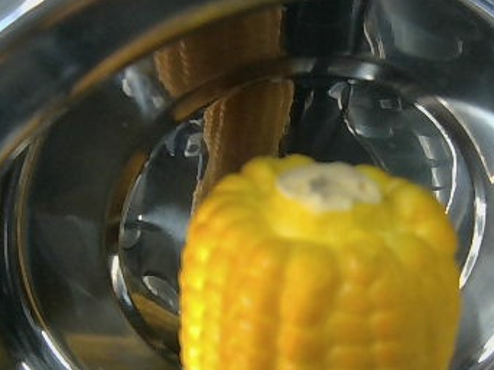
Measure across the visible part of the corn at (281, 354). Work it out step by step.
Actual size ≈ 4.7 cm
Edge pixels: (182, 354), (451, 354)
Size in pixels = 451 - 182 = 269 px
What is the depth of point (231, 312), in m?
0.108
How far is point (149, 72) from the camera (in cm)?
18.6
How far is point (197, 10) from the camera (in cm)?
10.9
